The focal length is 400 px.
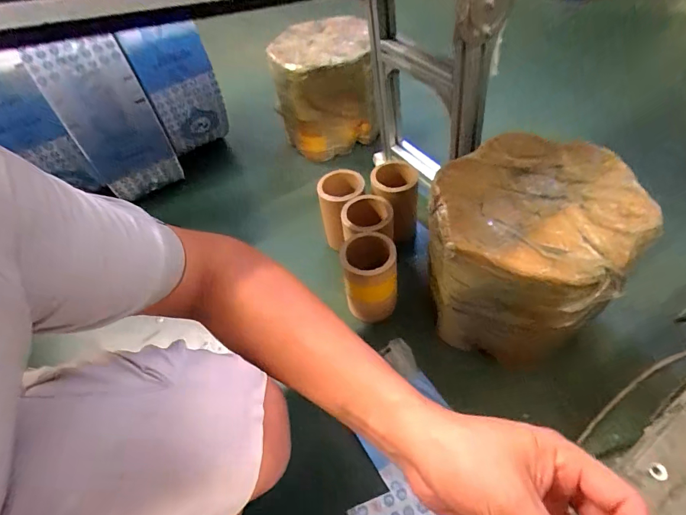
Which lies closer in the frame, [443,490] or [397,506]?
[443,490]

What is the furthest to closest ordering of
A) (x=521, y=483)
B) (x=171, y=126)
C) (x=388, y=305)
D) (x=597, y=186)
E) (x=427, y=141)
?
(x=427, y=141)
(x=171, y=126)
(x=388, y=305)
(x=597, y=186)
(x=521, y=483)

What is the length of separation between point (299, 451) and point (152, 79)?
836 mm

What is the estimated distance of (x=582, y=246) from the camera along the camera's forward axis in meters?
0.489

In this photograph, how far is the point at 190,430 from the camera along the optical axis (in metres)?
0.258

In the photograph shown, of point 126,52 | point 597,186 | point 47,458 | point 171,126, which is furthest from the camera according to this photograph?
point 171,126

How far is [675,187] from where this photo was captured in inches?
33.51

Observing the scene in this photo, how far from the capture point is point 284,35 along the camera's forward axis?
1.031 meters

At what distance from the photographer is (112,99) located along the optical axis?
30.65 inches

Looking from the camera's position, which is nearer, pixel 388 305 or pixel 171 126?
pixel 388 305

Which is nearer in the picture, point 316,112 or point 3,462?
point 3,462

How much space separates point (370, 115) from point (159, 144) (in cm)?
52.9

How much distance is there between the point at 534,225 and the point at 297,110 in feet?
2.397

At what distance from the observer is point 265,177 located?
4.050 feet

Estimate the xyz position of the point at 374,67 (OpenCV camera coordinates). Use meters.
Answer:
(0.073, -0.437, 0.913)

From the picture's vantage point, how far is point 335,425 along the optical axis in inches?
26.75

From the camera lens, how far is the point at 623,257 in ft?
1.543

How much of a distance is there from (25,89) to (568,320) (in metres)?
1.000

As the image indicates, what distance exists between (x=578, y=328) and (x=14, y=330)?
27.63 inches

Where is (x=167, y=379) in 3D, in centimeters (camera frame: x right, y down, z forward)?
(-12.1, 8.4, 27.4)

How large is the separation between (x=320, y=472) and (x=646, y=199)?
0.627 meters

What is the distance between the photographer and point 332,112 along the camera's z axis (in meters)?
1.018

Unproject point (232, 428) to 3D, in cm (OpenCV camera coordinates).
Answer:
(-7.3, 11.3, 26.2)
